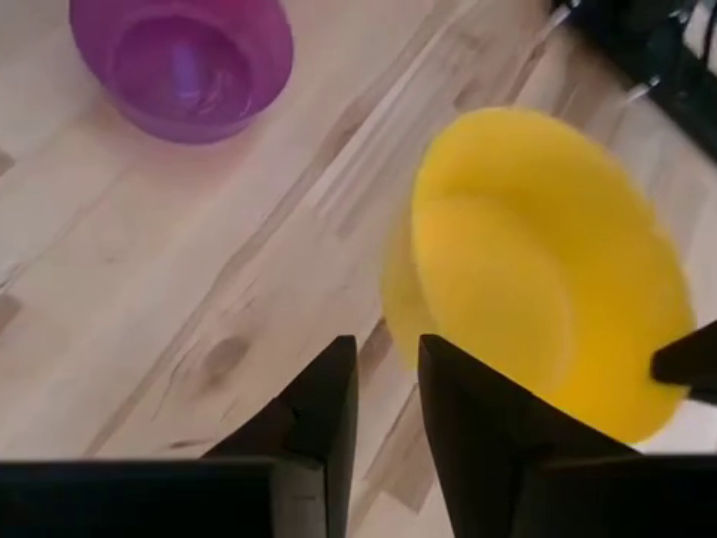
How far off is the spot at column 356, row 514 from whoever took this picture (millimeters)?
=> approximately 290 millimeters
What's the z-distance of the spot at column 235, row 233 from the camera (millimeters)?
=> approximately 301 millimeters
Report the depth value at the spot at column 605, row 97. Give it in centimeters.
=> approximately 47.3 centimeters
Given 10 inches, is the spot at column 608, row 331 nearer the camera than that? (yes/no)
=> yes
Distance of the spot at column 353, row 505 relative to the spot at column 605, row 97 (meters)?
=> approximately 0.432 meters
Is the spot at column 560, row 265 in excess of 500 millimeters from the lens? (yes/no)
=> no
